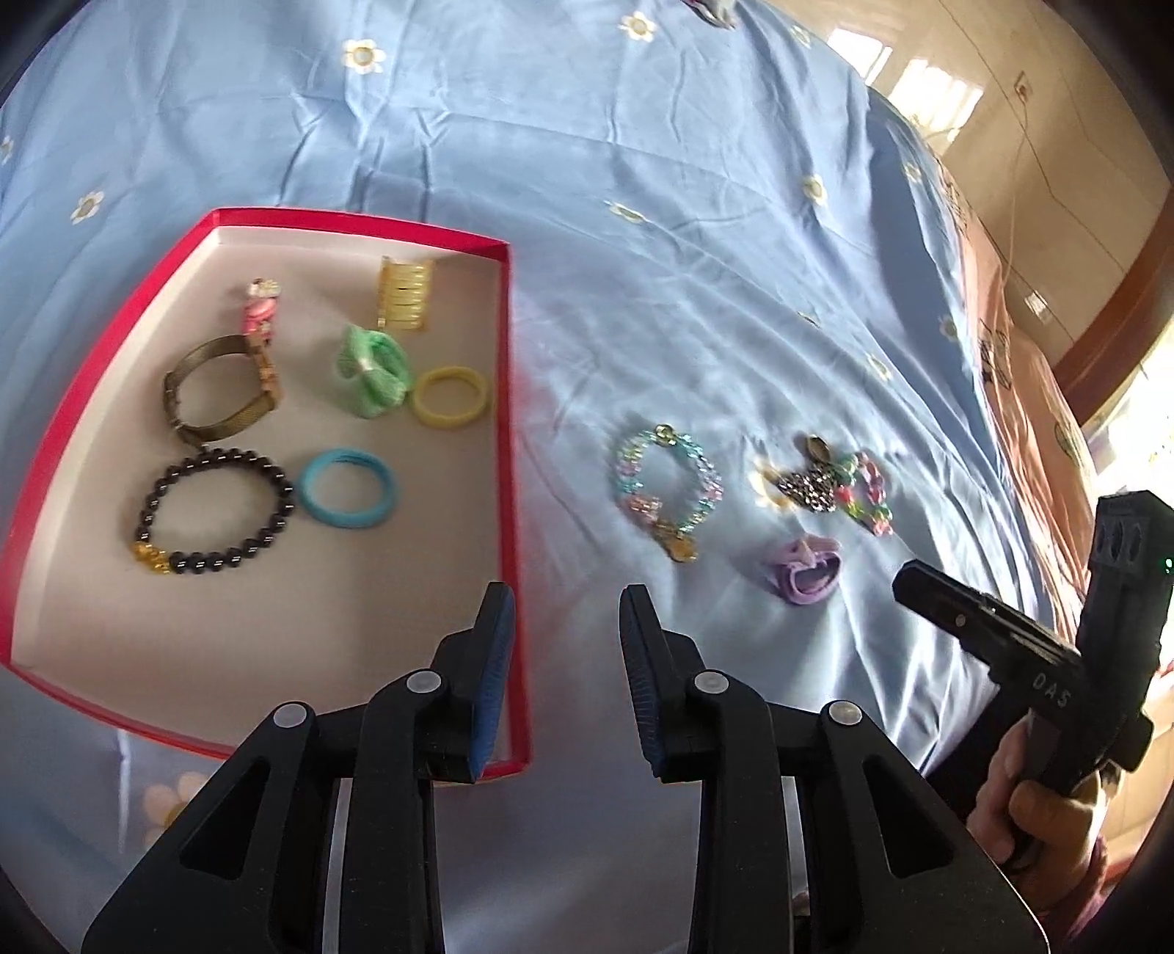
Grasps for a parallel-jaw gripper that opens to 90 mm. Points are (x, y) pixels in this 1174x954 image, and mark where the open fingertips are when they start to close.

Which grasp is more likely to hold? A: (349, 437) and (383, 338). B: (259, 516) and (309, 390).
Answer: A

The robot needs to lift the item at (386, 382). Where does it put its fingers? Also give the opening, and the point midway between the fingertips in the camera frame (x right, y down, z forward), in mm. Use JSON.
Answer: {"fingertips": [[333, 402], [398, 369]], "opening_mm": 37, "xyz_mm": [-92, -45, 191]}

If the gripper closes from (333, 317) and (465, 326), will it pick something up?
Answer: No

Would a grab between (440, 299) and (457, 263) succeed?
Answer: No

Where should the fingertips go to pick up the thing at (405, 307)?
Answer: [[340, 295], [465, 302]]

